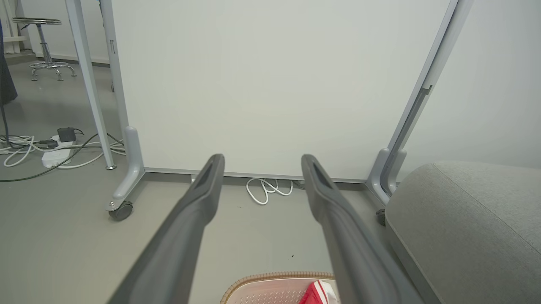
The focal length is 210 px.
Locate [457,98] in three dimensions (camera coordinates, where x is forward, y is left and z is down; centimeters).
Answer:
(72.5, -67.8, -17.0)

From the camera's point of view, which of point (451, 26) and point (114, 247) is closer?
point (114, 247)

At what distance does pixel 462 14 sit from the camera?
1.950 feet

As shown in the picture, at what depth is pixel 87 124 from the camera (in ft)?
3.722

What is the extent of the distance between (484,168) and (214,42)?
2.593 feet

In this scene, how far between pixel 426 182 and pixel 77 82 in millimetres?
2460

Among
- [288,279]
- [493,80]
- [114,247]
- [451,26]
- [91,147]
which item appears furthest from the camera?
[91,147]

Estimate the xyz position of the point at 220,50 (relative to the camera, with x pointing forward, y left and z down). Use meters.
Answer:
(0.590, 0.142, -0.271)

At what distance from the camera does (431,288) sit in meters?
0.449

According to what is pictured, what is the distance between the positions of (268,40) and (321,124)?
0.326 m

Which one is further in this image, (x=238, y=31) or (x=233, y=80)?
(x=233, y=80)

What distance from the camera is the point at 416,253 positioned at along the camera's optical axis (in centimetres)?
50.4

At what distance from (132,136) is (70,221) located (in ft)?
1.015

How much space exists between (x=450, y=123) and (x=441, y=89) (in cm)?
16.5

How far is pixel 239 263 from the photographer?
1.858ft

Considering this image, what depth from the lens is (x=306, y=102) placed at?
27.09 inches

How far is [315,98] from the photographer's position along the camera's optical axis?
26.90 inches

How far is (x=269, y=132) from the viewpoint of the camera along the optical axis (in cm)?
72.9

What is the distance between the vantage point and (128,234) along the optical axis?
0.592 metres

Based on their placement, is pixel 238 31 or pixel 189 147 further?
pixel 189 147

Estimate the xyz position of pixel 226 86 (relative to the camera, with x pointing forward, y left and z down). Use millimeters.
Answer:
(641, 135, -182)

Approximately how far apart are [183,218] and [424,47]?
2.740 feet

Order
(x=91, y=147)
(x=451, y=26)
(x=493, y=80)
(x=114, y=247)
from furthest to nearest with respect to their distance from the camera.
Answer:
1. (x=91, y=147)
2. (x=493, y=80)
3. (x=451, y=26)
4. (x=114, y=247)
